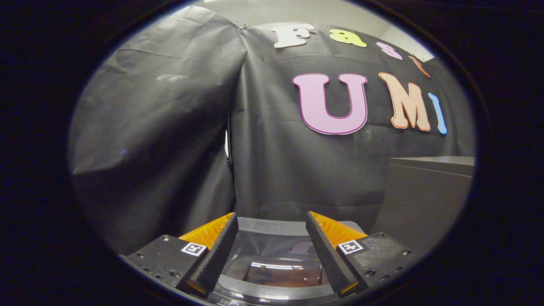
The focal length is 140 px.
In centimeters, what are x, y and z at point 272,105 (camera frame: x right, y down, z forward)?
(-1.1, -18.9, 40.2)

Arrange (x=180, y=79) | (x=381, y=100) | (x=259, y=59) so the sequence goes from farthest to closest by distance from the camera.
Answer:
(x=259, y=59), (x=381, y=100), (x=180, y=79)

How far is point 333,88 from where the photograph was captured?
1.162 ft

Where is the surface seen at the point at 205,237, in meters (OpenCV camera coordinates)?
(-0.055, 0.070, 0.082)

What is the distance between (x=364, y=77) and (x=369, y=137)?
247mm

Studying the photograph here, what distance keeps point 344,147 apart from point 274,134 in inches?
8.12

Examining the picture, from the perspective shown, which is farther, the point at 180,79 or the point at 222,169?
the point at 222,169

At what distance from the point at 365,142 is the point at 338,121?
0.351ft

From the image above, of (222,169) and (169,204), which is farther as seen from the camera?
(222,169)

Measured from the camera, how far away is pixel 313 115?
37.4 cm

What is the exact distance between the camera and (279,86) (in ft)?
1.31

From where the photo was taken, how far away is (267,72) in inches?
15.90

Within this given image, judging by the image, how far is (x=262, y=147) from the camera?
0.41 meters

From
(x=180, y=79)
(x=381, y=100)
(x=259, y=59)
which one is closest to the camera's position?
(x=180, y=79)

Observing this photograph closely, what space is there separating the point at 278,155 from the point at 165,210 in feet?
1.19

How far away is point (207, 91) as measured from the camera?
0.31 metres

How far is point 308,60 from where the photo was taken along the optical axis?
367 mm

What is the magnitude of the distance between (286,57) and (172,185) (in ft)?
1.98

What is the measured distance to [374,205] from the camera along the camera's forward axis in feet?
1.11

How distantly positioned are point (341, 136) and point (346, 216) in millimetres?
286

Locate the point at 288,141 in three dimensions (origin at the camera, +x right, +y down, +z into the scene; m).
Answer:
(0.036, -0.056, 0.393)

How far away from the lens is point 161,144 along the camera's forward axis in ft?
0.76

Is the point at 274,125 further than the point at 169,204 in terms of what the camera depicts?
Yes
